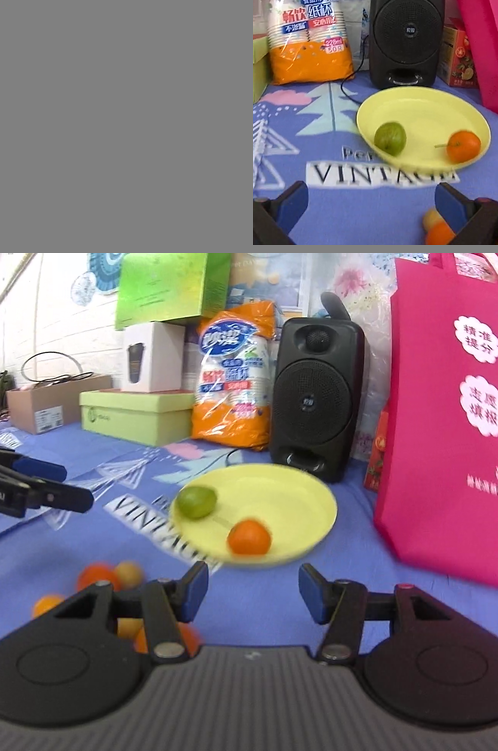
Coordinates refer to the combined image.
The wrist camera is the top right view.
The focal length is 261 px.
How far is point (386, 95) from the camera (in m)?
0.433
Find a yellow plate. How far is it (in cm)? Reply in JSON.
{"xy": [431, 109], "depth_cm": 42.6}
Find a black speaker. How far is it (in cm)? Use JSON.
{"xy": [404, 24], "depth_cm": 42.2}
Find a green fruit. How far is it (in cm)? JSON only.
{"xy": [390, 137], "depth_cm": 31.7}
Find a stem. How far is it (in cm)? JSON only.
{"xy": [443, 146], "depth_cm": 34.3}
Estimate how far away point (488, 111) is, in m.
0.436
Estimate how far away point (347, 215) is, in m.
0.246
